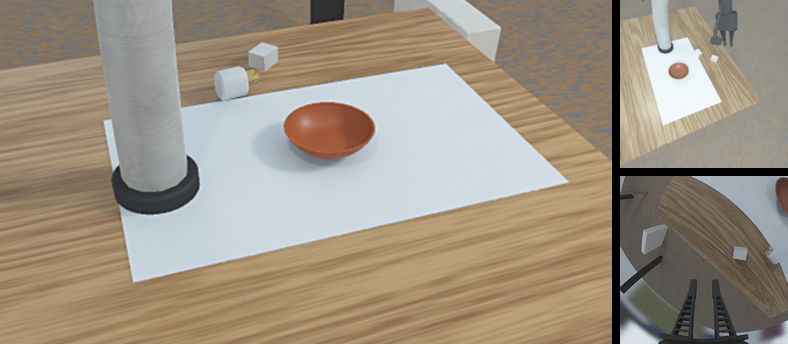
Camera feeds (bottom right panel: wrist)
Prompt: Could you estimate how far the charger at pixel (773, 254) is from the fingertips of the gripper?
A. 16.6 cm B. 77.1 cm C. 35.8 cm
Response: A.

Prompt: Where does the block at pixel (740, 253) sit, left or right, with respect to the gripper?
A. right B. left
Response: A.

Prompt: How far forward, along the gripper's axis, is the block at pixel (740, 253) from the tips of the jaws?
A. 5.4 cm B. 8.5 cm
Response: B.

